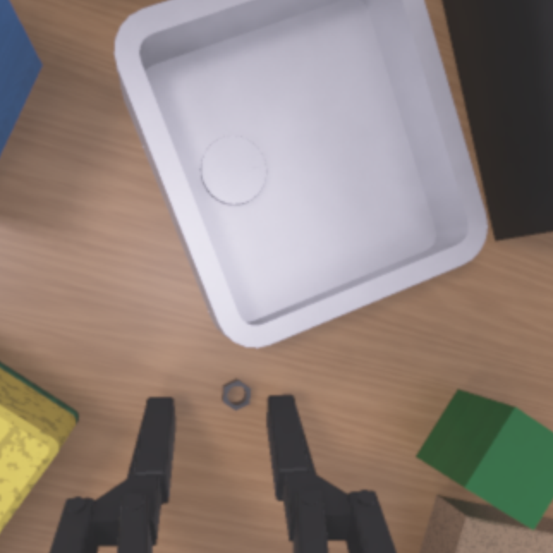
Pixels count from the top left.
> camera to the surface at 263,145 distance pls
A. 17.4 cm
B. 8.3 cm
A
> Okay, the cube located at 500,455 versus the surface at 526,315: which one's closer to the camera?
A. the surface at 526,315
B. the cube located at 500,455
B
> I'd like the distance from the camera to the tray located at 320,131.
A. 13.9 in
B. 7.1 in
B
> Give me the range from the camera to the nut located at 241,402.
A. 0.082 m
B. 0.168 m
B
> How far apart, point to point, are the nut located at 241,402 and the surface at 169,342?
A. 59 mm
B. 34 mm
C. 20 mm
B
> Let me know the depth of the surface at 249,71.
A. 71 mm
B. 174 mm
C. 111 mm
B
